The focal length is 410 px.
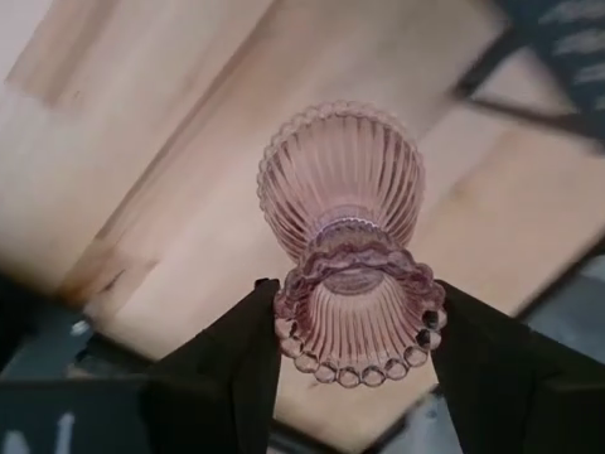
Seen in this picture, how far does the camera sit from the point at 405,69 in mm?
277

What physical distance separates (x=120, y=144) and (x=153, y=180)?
0.031m

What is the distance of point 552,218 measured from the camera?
343mm

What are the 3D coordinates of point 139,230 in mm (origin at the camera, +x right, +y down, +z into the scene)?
(-118, 2, 301)

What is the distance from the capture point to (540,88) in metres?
0.295

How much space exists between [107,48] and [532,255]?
367mm

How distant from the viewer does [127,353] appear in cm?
33.9

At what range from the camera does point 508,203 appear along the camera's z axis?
1.088 ft

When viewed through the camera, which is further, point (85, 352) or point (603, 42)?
point (85, 352)

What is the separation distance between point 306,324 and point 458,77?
0.251m

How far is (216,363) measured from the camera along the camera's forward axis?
0.206 feet

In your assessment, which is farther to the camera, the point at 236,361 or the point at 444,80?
the point at 444,80

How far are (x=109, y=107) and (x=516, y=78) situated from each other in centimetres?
28.2

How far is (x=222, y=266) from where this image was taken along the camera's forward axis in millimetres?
321

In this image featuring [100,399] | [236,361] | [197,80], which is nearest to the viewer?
[100,399]

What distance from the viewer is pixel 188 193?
29.4cm

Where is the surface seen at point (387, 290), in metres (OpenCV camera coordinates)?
(0.022, 0.016, 0.104)
